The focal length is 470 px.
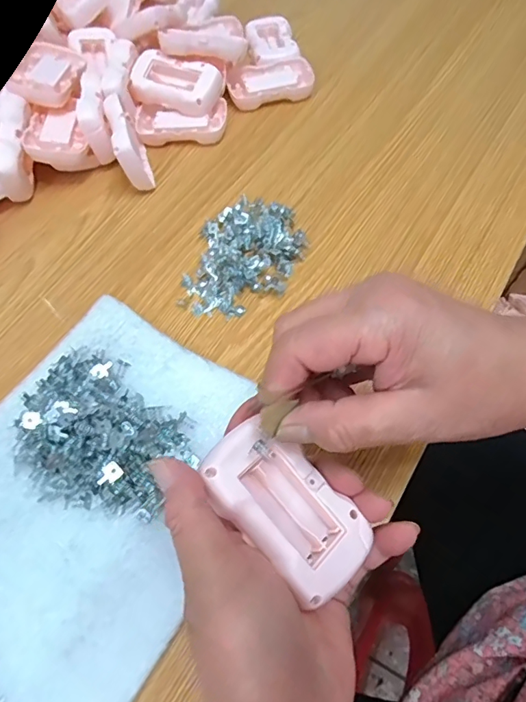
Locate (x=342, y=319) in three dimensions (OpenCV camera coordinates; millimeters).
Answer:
(33, -13, 195)

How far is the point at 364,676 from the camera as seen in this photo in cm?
86.4

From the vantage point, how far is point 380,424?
7.78 inches

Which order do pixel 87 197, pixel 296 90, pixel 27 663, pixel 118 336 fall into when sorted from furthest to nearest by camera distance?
pixel 296 90, pixel 87 197, pixel 118 336, pixel 27 663

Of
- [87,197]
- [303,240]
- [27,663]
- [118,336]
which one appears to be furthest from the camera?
[87,197]

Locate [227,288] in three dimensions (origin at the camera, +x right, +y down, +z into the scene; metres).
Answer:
(-0.028, -0.049, 0.374)

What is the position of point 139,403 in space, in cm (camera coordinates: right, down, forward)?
(-8.2, 3.5, 31.6)

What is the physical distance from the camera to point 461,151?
44.9 cm

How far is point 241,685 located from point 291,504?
0.258ft

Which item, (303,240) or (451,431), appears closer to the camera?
(451,431)

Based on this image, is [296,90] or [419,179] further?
[296,90]

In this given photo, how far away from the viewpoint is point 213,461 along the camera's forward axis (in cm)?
21.6

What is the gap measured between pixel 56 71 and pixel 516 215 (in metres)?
0.443

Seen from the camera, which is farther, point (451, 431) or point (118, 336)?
point (118, 336)

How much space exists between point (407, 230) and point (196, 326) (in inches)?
7.88

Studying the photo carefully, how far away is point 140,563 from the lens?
27.6 centimetres

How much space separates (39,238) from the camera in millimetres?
417

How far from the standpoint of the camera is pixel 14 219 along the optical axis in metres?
0.428

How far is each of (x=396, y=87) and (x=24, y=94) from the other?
0.373 meters

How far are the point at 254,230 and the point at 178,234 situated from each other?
68 mm

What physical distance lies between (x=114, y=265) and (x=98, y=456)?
0.179 m

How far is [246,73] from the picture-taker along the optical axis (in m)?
0.510

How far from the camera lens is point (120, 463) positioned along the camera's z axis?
0.286 meters
